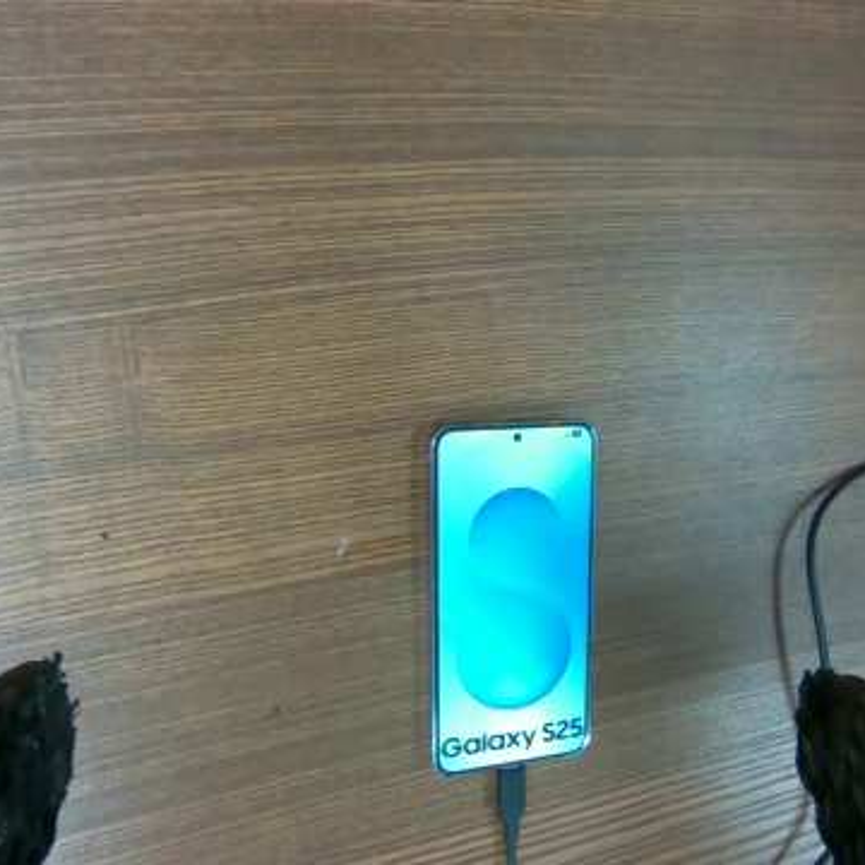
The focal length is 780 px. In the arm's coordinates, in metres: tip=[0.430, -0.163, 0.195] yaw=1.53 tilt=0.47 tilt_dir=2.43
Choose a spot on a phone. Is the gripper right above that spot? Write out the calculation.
Phone: at (510, 488)
Spot straight below the gripper: (279, 476)
Gap right in the image ~ 0.089 m
Gap up in the image ~ -0.006 m
Image right, in the arm's axes = (cos(yaw), sin(yaw)) = (cos(1.53), sin(1.53)) = (0.041, 0.999)
Image up, in the arm's axes = (-sin(yaw), cos(yaw)) = (-0.999, 0.041)
Move = gap right * image right + gap up * image up = 0.089 * (0.041, 0.999) + (-0.006) * (-0.999, 0.041) = (0.010, 0.089) m
Goal = tip + move = (0.430, -0.163) + (0.010, 0.089) = (0.440, -0.074) m
Length of the move = sqrt(0.010**2 + 0.089**2) = 0.090 m
Lined up (within 0.02 m)? 0.090 >= 0.02, so no
